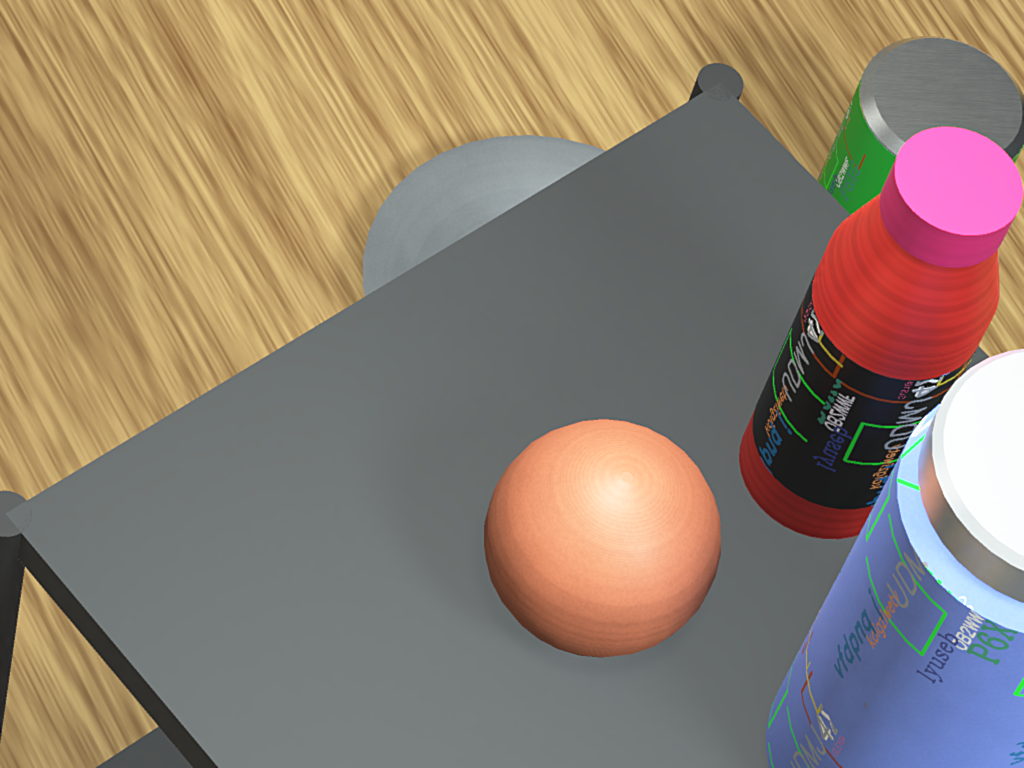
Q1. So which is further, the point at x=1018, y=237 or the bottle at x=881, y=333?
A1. The point at x=1018, y=237.

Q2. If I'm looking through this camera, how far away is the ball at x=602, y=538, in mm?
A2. 838 mm.

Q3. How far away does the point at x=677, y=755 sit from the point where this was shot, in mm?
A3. 871 mm.

